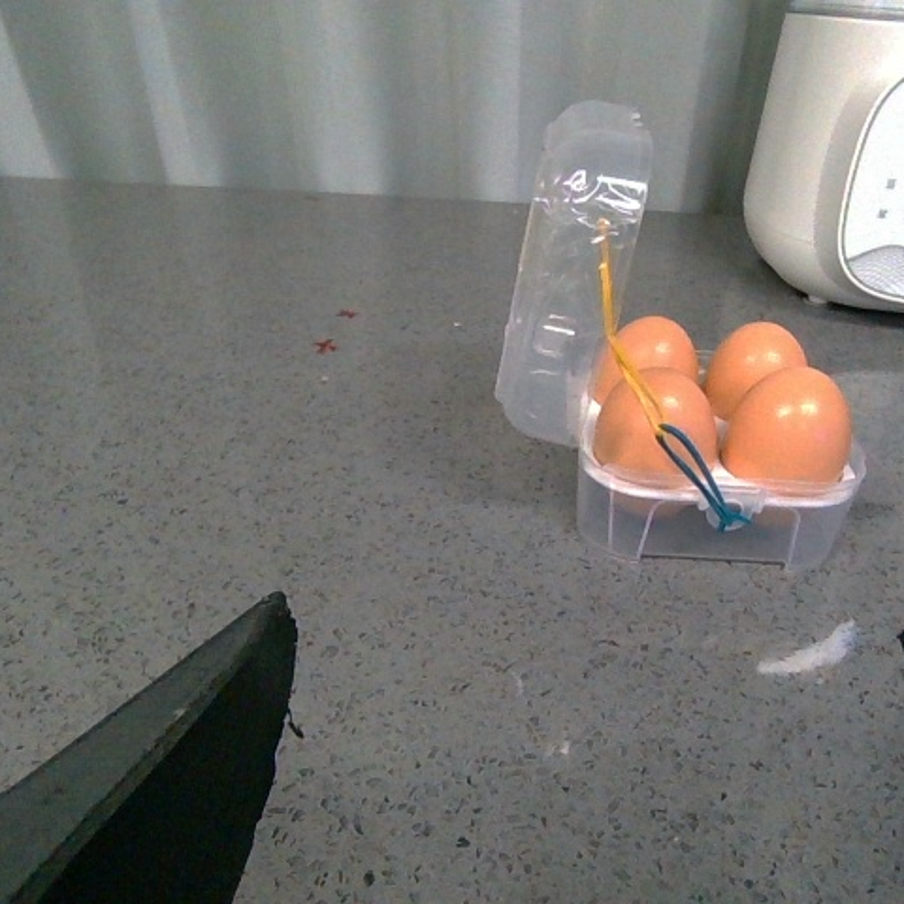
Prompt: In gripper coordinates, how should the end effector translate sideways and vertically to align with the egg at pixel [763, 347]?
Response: 7.9 cm right; 3.5 cm down

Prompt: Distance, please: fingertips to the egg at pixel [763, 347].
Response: 21.1 cm

